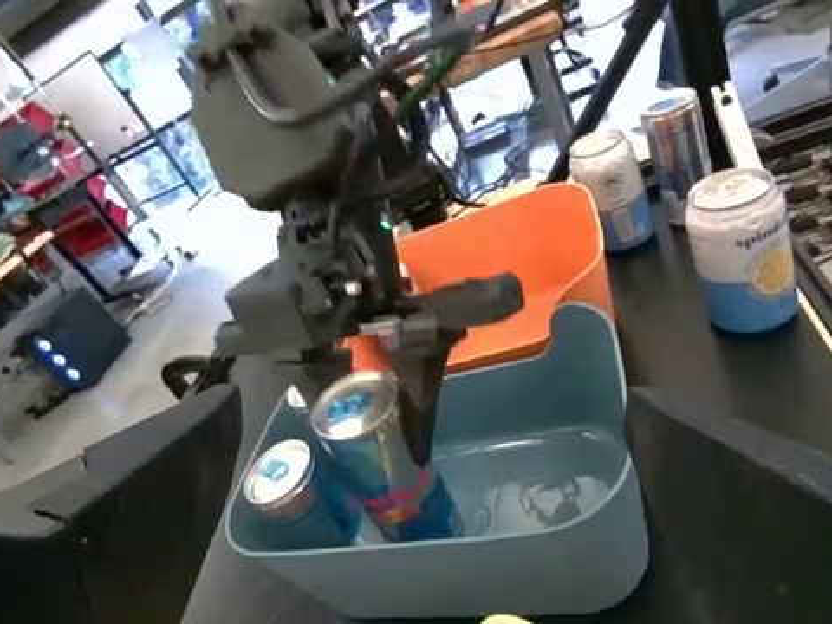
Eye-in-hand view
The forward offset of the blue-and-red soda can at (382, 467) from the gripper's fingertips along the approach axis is 17 cm.
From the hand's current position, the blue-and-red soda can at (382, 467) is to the left.
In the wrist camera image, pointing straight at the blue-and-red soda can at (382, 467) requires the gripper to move down.
